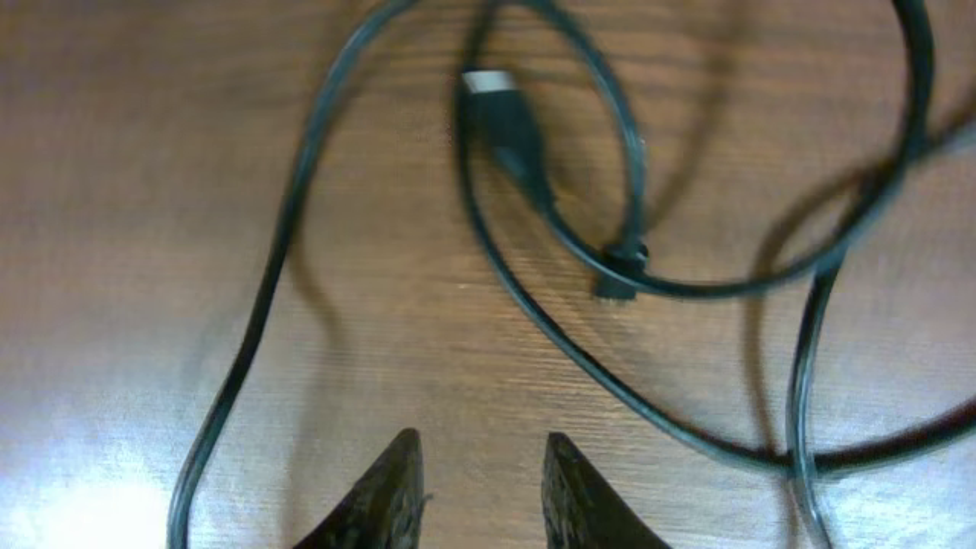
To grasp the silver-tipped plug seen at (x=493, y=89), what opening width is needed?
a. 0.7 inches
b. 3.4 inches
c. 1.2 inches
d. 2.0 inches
a. 0.7 inches

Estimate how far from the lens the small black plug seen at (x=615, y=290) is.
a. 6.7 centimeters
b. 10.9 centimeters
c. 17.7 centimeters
c. 17.7 centimeters

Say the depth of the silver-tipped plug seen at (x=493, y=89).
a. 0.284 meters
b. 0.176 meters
b. 0.176 meters

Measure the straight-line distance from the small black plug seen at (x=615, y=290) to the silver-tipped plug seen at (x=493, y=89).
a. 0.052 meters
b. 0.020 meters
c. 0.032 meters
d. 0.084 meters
d. 0.084 meters

